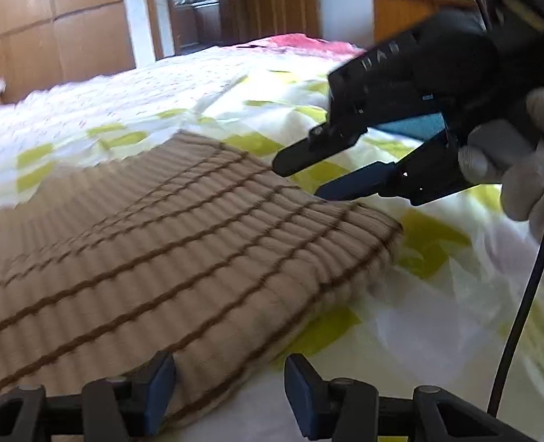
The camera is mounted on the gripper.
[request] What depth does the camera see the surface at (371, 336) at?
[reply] Around 0.199 meters
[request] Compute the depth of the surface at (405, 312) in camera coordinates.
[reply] Around 0.215 meters
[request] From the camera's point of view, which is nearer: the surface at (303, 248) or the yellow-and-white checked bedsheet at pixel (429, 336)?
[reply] The yellow-and-white checked bedsheet at pixel (429, 336)
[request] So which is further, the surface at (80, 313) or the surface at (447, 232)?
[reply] The surface at (447, 232)
